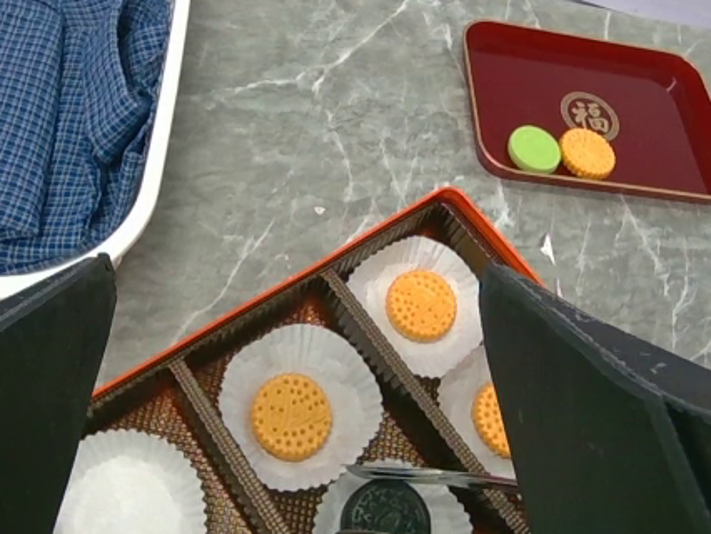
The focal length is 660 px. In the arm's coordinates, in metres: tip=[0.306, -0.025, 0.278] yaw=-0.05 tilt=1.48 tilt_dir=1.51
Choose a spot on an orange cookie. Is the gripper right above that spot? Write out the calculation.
Orange cookie: at (292, 411)
Where the gripper would land: (215, 488)
Offset right in the image ≈ 0.040 m
Offset up in the image ≈ 0.043 m
Image right, in the arm's axes = (cos(yaw), sin(yaw)) = (cos(-0.05), sin(-0.05)) = (0.999, -0.050)
Image up, in the arm's axes = (-sin(yaw), cos(yaw)) = (0.050, 0.999)
Move = offset right × image right + offset up × image up = 0.040 × (0.999, -0.050) + 0.043 × (0.050, 0.999) = (0.042, 0.041) m
Goal = tip + move = (0.306, -0.025) + (0.042, 0.041) = (0.348, 0.016) m
Distance to move = √(0.042² + 0.041²) = 0.059 m
Lined up (within 0.02 m)? 0.059 ≥ 0.02, so no
